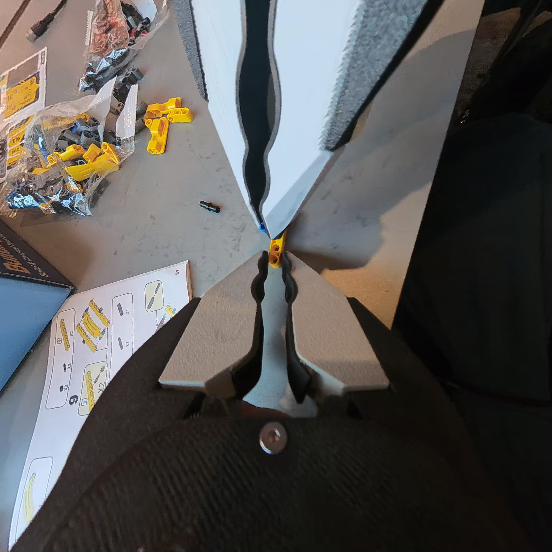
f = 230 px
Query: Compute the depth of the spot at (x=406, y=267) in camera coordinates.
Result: 0.14 m
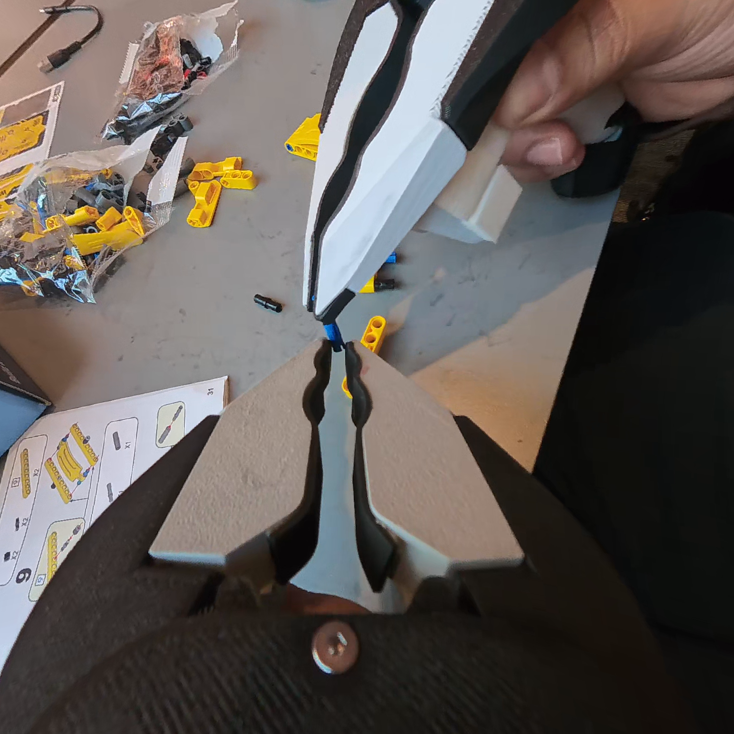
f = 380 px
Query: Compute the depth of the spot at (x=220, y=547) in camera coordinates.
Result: 0.06 m
